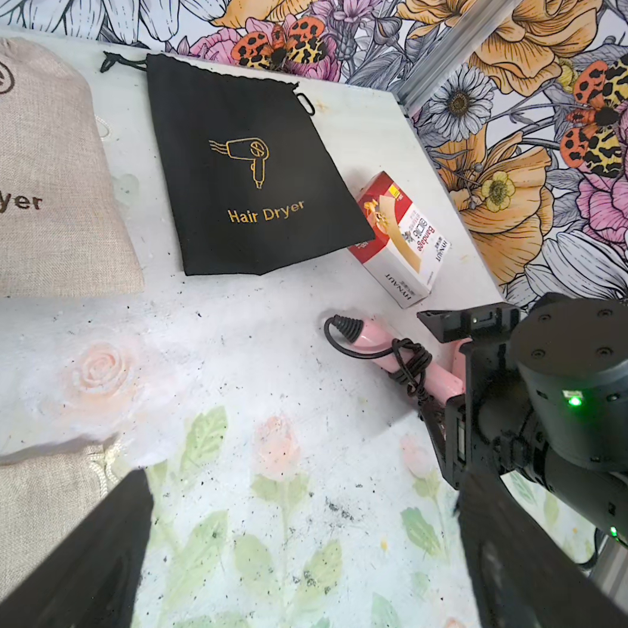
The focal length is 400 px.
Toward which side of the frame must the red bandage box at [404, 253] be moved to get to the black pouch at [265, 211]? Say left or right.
left

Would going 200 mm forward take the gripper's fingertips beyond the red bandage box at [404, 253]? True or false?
false

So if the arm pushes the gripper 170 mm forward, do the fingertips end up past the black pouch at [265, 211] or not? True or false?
false

